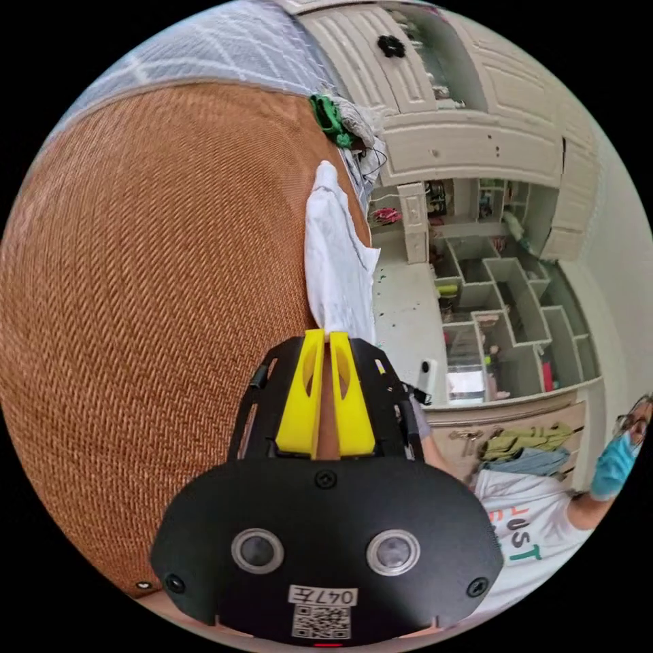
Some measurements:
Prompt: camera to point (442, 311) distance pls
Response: 2.22 m

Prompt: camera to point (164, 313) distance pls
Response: 0.11 m

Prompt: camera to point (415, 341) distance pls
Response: 1.97 m

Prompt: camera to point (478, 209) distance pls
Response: 1.93 m

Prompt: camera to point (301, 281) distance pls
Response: 0.31 m

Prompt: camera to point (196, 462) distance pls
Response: 0.11 m

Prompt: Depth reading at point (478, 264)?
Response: 2.37 m

